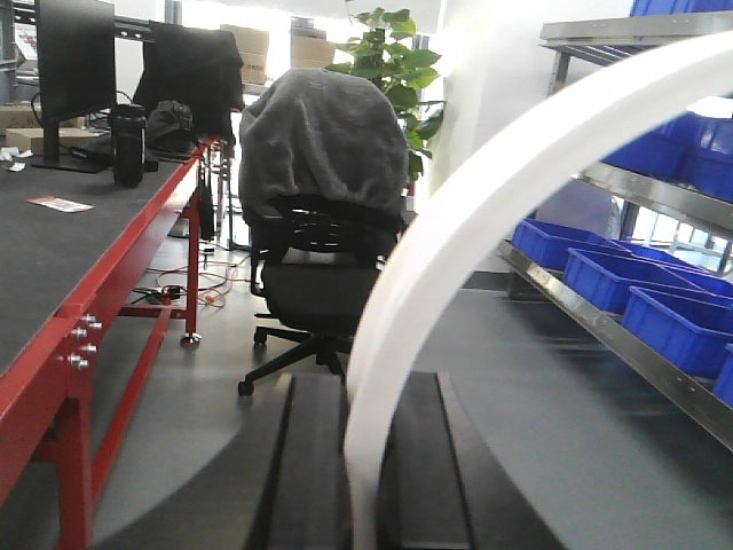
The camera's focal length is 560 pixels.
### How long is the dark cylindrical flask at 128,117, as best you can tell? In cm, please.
approximately 20.6 centimeters

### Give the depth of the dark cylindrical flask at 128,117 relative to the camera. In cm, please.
approximately 143.3 centimeters

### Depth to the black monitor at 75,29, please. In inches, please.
approximately 58.2 inches

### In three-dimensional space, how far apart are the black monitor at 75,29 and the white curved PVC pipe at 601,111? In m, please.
approximately 1.684 meters

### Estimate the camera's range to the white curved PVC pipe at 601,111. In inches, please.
approximately 2.9 inches

